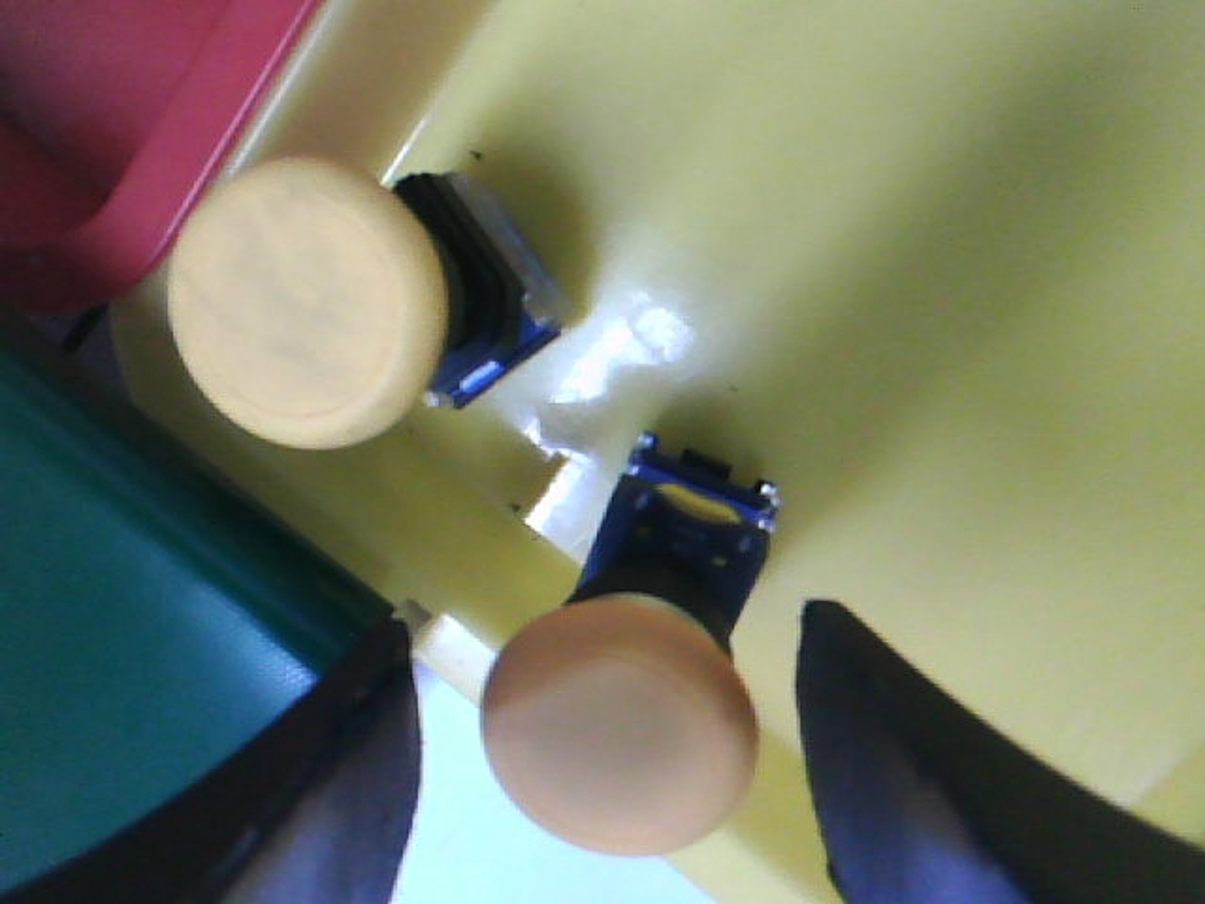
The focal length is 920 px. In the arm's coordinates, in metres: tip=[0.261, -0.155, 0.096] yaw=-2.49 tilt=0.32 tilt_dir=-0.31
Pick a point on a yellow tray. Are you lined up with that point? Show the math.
Yellow tray: at (876, 253)
Going straight down, the gripper lands at: (622, 682)
Offset right in the picture ≈ 0.038 m
Offset up in the picture ≈ 0.058 m
Picture right, in the arm's axes = (cos(yaw), sin(yaw)) = (cos(-2.49), sin(-2.49)) = (-0.795, -0.606)
Picture up, in the arm's axes = (-sin(yaw), cos(yaw)) = (0.606, -0.795)
Move = offset right · picture right + offset up · picture up = 0.038 · (-0.795, -0.606) + 0.058 · (0.606, -0.795) = (0.005, -0.069) m
Goal = tip + move = (0.261, -0.155) + (0.005, -0.069) = (0.266, -0.224) m
Distance to move = √(0.005² + (-0.069)²) = 0.069 m
Lined up (within 0.02 m)? 0.069 ≥ 0.02, so no
